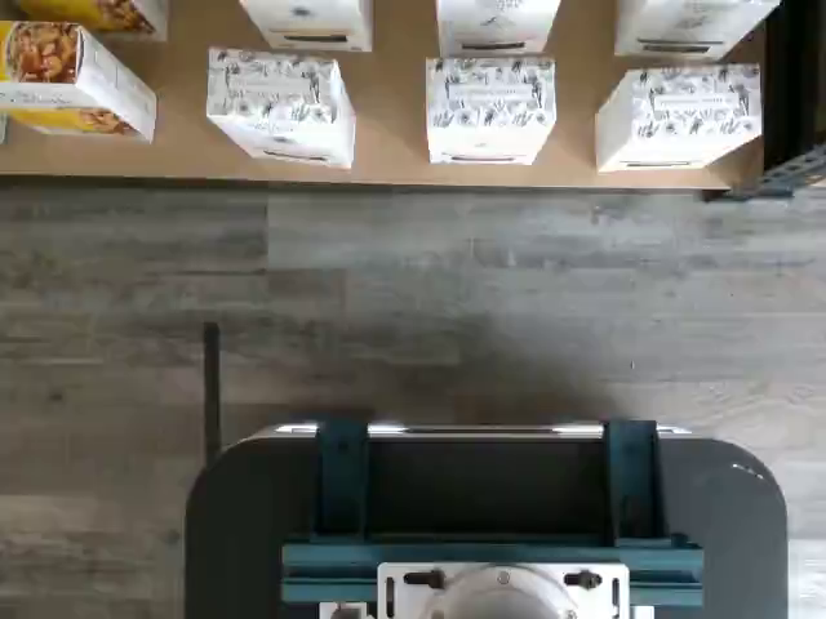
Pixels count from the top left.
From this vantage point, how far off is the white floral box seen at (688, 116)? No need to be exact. 0.74 m
